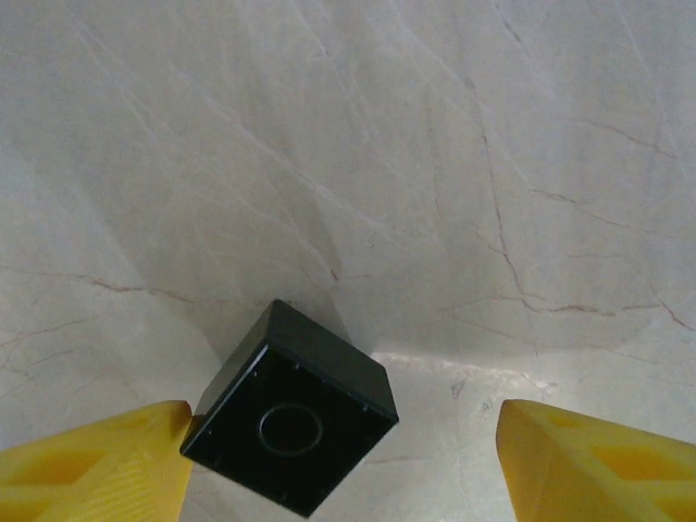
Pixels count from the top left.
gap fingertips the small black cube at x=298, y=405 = 1.6 cm
